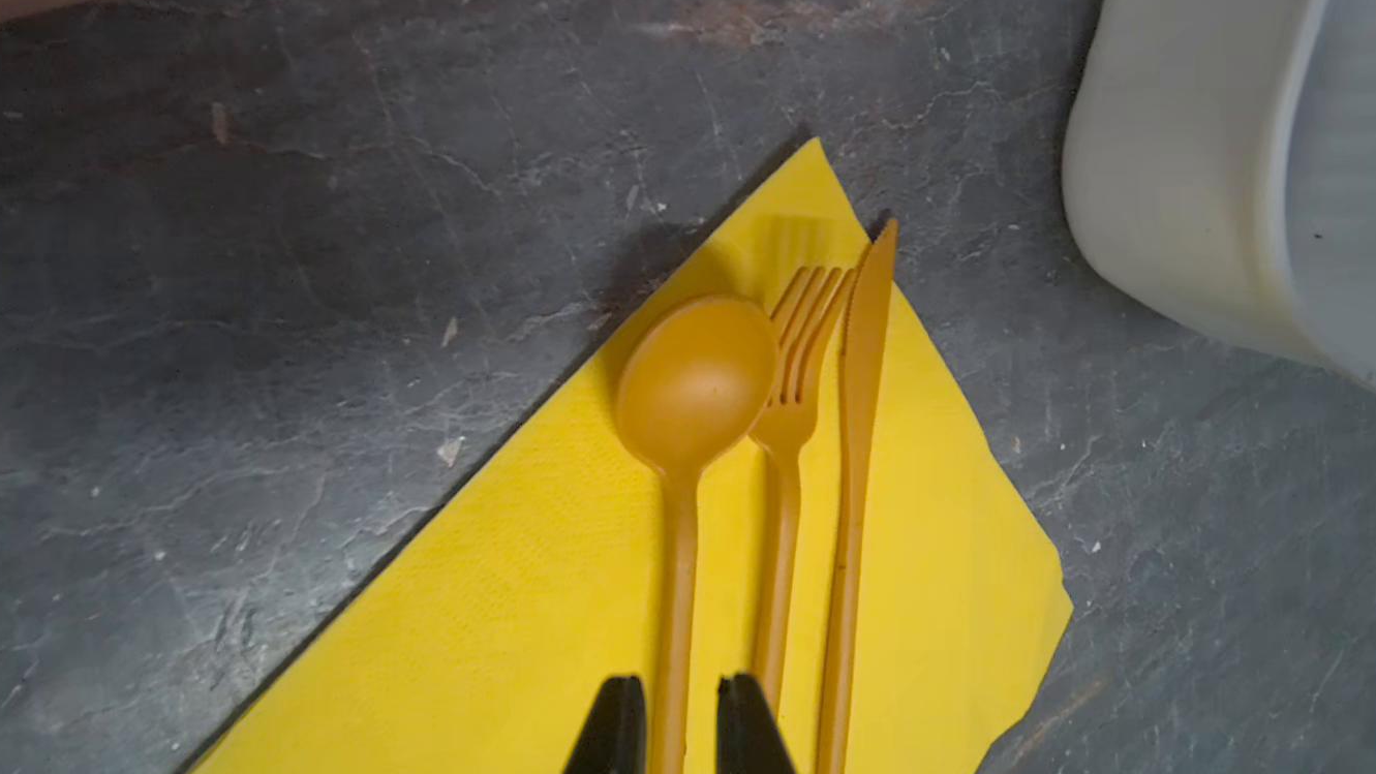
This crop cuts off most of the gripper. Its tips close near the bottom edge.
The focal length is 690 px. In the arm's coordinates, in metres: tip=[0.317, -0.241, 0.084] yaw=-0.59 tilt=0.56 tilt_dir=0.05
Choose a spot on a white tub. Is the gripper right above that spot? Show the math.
White tub: at (1227, 101)
Going straight down, the gripper lands at: (526, 518)
Error right in the image ≈ 0.156 m
Error up in the image ≈ 0.089 m
Image right, in the arm's axes = (cos(yaw), sin(yaw)) = (cos(-0.59), sin(-0.59)) = (0.831, -0.556)
Image up, in the arm's axes = (-sin(yaw), cos(yaw)) = (0.556, 0.831)
Move = error right × image right + error up × image up = 0.156 × (0.831, -0.556) + 0.089 × (0.556, 0.831) = (0.179, -0.013) m
Target = tip + move = (0.317, -0.241) + (0.179, -0.013) = (0.496, -0.254) m
Distance to move = √(0.179² + (-0.013)²) = 0.179 m
Lined up (within 0.02 m)? 0.179 ≥ 0.02, so no
